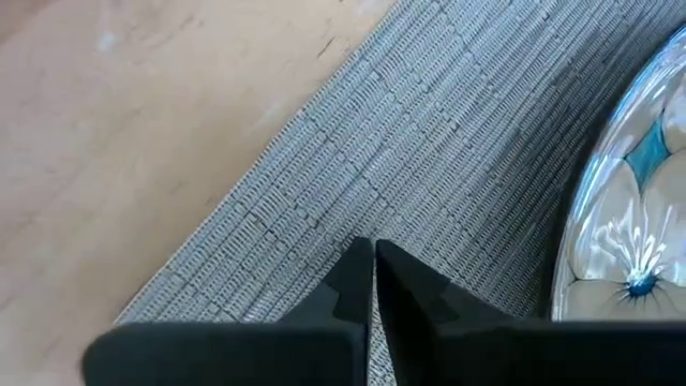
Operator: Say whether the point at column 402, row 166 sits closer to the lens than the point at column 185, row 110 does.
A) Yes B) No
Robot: B) No
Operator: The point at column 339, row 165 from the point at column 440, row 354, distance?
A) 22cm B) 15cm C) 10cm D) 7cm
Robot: D) 7cm
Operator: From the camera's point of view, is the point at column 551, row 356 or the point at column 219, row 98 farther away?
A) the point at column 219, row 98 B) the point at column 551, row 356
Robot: A) the point at column 219, row 98
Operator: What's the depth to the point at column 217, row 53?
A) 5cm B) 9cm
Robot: B) 9cm
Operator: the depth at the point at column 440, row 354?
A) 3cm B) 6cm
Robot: B) 6cm
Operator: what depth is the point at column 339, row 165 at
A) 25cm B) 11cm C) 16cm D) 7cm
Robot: B) 11cm
